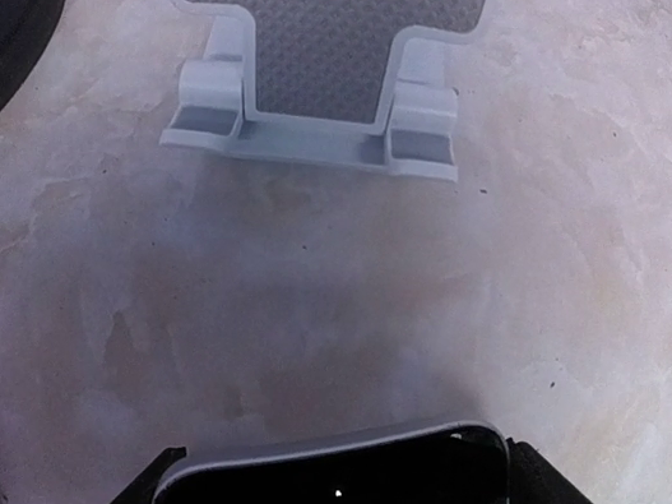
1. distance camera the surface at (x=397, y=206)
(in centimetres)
around 11.5 cm
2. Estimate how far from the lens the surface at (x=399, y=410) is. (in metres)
around 0.105 m
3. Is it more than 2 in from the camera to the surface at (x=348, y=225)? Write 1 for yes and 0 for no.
1
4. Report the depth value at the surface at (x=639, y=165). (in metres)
around 0.126 m
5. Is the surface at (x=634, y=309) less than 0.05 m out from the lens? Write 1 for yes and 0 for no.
0
